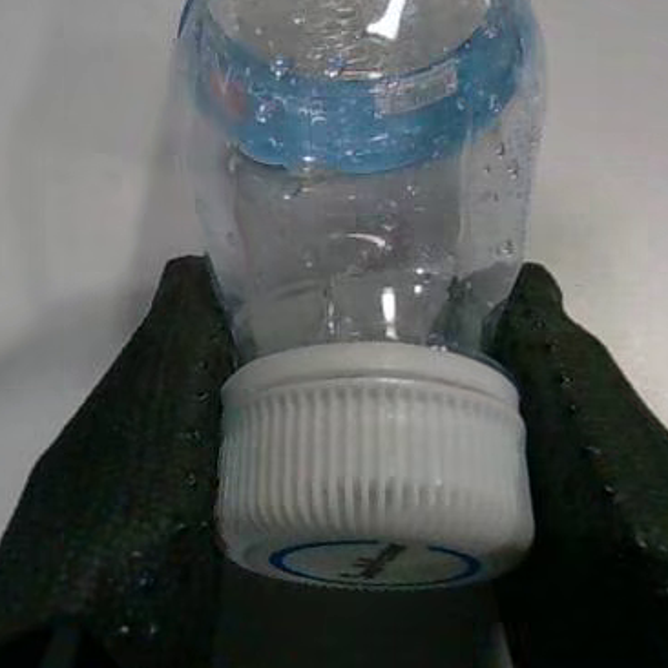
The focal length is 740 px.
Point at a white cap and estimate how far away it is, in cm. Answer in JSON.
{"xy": [369, 471], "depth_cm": 6.3}
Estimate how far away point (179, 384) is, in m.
0.070
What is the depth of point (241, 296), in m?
0.082
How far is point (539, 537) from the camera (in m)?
0.070
